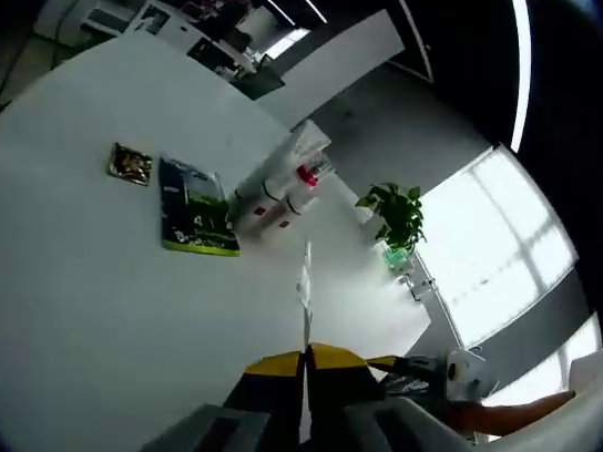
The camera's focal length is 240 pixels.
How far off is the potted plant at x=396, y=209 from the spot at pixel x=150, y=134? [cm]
approximately 104.1 centimeters

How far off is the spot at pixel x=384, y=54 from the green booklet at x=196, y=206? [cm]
approximately 326.0 centimeters

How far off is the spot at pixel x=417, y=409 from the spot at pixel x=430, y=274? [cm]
approximately 251.8 centimeters

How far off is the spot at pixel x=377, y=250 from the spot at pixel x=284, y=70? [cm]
approximately 236.6 centimeters

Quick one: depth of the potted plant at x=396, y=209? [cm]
approximately 106.5 centimeters

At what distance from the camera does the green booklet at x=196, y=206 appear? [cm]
approximately 28.9 centimeters

